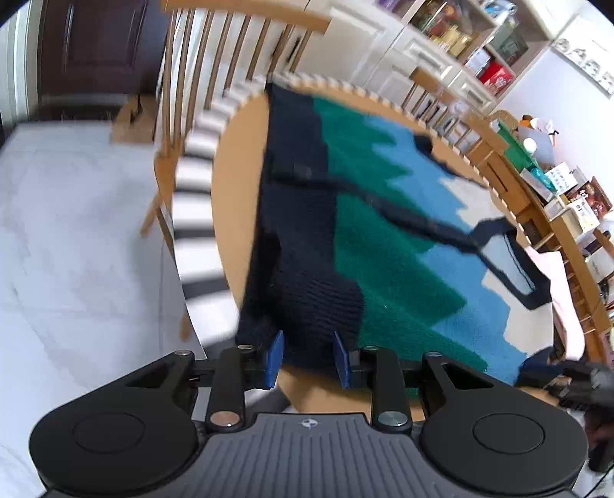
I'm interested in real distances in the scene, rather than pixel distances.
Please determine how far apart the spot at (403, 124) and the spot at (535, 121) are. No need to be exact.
103 centimeters
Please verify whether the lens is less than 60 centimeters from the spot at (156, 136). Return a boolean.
false
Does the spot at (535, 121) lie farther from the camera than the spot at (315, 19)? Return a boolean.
true
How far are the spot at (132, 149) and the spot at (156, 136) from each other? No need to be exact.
14 centimeters
